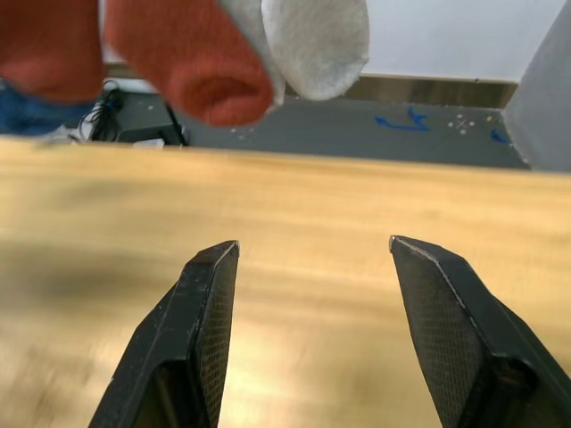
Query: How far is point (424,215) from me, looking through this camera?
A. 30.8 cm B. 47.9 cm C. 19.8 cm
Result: A
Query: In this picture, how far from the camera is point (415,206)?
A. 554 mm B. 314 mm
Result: B
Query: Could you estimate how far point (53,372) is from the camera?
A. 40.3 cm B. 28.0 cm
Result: B
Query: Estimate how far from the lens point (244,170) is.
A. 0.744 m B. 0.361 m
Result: B
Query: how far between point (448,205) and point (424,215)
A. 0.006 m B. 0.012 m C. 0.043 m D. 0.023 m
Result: D
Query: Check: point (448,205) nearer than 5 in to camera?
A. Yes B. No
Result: B
